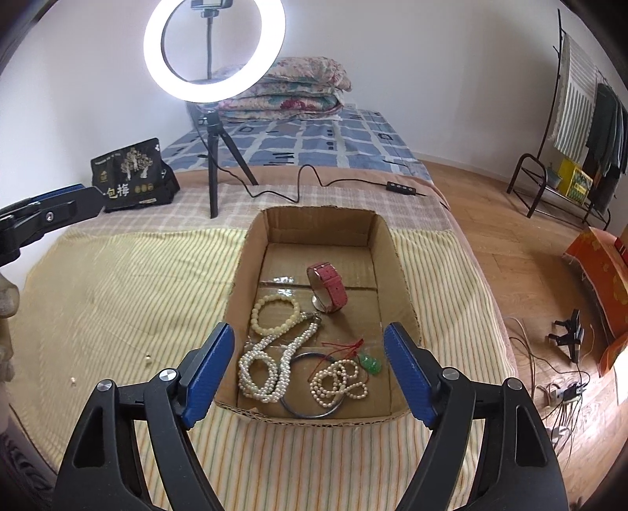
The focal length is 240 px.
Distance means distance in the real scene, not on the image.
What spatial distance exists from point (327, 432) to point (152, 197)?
538 mm

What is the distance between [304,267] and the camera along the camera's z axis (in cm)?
32.4

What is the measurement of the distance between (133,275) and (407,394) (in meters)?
0.40

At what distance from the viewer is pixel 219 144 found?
2.473 feet

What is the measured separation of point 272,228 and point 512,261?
3.529 feet

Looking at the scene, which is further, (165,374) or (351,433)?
(351,433)

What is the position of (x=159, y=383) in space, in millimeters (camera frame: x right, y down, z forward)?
(-52, 42, 64)

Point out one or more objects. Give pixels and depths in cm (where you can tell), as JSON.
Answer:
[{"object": "box", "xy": [398, 271], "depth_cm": 25.0}, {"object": "pink watch", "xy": [328, 285], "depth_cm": 24.1}, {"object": "pearl necklace", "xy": [263, 370]}]

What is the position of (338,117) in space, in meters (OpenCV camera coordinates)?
(0.147, -0.705, 1.032)

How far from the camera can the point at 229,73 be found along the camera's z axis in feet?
0.93

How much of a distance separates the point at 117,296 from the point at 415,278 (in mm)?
448

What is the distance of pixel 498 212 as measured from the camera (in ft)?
3.56

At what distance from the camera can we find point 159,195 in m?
0.44

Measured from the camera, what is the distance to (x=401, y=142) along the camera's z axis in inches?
32.49

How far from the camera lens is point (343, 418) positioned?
0.635 feet

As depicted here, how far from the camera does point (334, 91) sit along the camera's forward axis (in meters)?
0.88

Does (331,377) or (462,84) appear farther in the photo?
(462,84)

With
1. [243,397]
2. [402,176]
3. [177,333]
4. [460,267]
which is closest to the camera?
[243,397]
